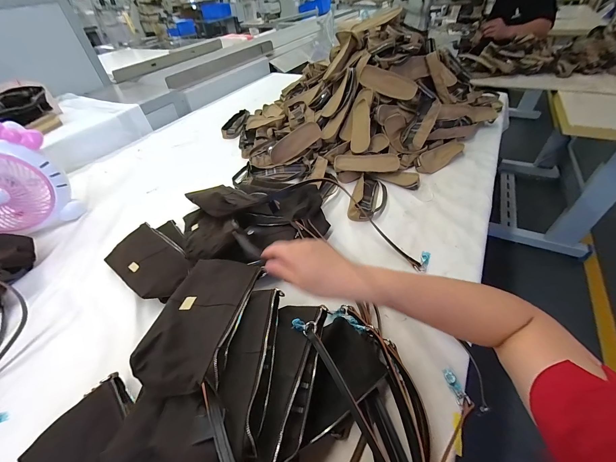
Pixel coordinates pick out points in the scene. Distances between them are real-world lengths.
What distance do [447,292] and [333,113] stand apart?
2.354ft

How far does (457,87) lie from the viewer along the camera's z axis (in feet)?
3.132

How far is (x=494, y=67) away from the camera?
117.8 centimetres

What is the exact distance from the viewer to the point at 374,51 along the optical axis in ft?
2.791

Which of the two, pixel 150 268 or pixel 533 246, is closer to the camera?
pixel 150 268

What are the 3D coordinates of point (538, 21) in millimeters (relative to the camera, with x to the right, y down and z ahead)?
(1067, -970, 1235)

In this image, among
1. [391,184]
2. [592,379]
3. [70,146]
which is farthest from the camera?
[70,146]

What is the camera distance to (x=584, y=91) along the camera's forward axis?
42.99 inches

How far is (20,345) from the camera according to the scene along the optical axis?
48.5 cm

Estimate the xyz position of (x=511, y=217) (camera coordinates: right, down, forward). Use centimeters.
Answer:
(116.7, -8.0, 152.9)

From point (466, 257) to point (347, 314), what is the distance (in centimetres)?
29.3

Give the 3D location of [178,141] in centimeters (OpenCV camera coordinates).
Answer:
(-49.1, -33.8, 100.7)

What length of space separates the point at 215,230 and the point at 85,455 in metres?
0.375

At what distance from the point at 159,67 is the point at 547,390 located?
6.038ft

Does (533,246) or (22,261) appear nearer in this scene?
(22,261)

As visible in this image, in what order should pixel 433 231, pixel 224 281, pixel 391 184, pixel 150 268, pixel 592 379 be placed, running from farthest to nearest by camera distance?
pixel 391 184 > pixel 433 231 > pixel 150 268 > pixel 224 281 > pixel 592 379

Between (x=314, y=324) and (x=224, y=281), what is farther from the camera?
(x=224, y=281)

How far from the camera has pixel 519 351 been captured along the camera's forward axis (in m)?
0.286

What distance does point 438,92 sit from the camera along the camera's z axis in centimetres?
90.5

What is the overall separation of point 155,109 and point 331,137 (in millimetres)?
756

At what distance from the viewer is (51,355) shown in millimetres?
473

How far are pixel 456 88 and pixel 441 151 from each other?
339 millimetres

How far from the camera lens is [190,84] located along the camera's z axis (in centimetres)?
121.8
